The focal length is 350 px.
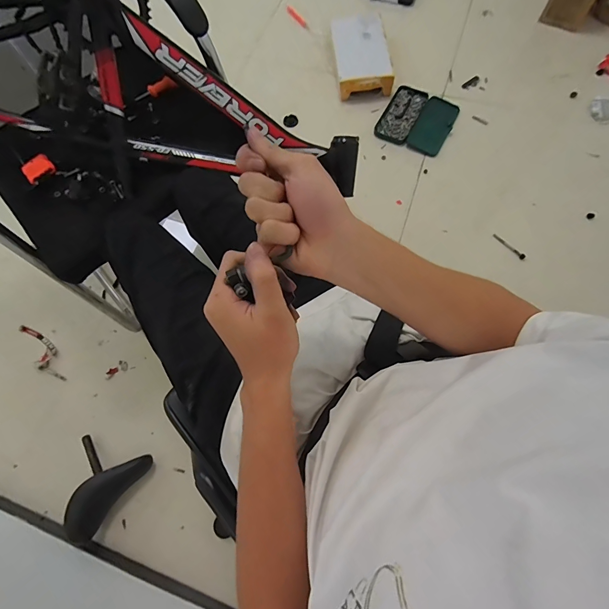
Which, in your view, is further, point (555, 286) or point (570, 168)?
point (570, 168)

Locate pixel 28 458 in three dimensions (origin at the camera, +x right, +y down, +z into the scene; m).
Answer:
(-0.752, 0.421, 0.967)

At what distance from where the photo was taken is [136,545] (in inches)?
34.78

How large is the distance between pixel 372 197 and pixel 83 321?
101.5cm

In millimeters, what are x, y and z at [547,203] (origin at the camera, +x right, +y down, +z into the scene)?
(785, -326, 1143)

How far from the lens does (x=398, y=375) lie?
336 millimetres

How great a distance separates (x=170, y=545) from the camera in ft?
2.881

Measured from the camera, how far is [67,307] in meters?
1.116

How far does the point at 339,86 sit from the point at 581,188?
89.2 centimetres

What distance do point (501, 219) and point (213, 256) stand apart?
3.116ft

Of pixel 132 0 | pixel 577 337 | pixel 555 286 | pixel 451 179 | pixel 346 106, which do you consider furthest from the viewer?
pixel 346 106

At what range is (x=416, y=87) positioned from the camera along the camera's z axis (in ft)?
4.443

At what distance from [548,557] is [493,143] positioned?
4.503ft

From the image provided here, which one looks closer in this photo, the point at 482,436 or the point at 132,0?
the point at 482,436

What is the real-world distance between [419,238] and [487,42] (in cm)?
86.2

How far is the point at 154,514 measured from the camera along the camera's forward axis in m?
0.909

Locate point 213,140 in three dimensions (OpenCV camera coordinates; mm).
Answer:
(-225, -403, 872)

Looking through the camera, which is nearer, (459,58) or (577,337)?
(577,337)

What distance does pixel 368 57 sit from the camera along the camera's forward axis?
130.4 cm

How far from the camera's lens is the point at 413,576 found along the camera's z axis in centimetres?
19.9

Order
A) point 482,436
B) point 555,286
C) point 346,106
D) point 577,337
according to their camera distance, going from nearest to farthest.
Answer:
point 482,436
point 577,337
point 555,286
point 346,106

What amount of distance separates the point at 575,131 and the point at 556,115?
0.088m

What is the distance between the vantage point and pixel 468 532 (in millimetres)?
201
